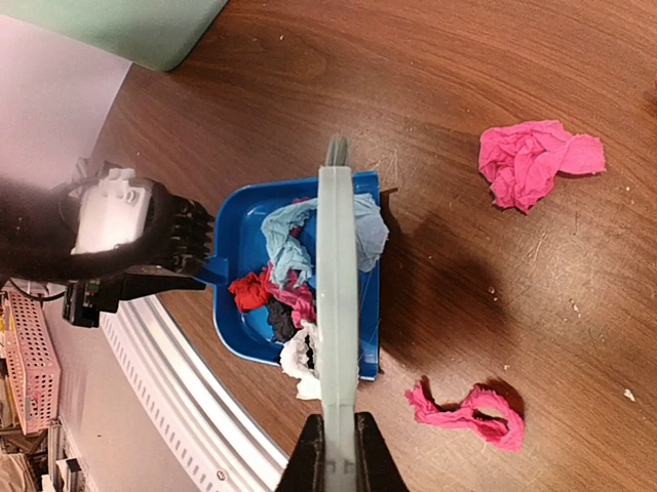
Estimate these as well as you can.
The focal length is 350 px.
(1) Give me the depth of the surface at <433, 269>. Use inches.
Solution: Approx. 7.7 inches.
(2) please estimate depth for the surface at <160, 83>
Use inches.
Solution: Approx. 15.7 inches.
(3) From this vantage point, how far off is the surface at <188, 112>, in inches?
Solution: Approx. 13.6 inches.
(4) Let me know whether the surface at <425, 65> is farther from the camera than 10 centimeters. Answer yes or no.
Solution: Yes.
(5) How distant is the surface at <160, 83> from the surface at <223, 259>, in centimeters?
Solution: Approx. 32.3 centimeters.
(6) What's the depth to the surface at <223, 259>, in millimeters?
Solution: Approx. 236 millimeters.
